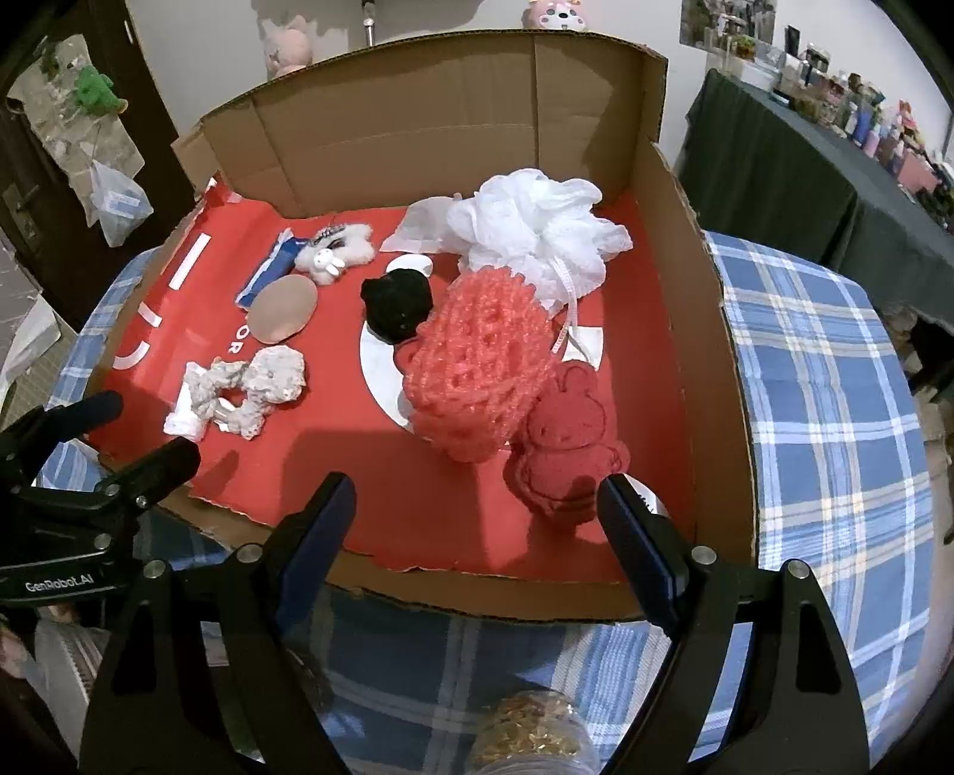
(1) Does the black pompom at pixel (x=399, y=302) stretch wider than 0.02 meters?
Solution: yes
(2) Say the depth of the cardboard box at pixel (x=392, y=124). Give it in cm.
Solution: 21 centimeters
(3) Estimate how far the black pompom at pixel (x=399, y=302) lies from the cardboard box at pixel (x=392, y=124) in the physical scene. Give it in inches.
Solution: 6 inches
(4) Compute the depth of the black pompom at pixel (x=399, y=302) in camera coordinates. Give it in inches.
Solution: 7 inches
